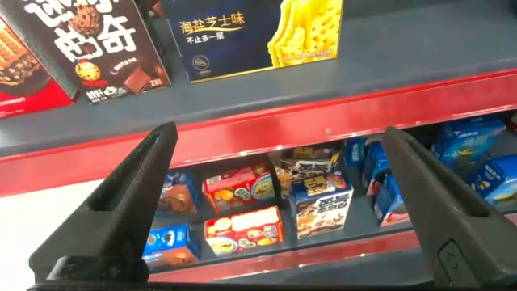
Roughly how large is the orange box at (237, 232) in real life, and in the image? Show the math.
Actual size ≈ 14.4 cm
Opposite edges: (206, 239), (281, 223)
Size in pixels = √((281 − 206)² + (239 − 223)²) = 77 px
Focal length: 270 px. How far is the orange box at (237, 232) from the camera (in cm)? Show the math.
Depth = focal length × actual size / size in pixels = 270 × 14.4 / 77 = 50.5 cm
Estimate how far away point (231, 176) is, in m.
0.570
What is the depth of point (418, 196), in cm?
9.5
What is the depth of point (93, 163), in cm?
25.6
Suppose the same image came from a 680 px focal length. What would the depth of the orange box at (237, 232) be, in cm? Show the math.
Depth = focal length × actual size / size in pixels = 680 × 14.4 / 77 = 127.2 cm
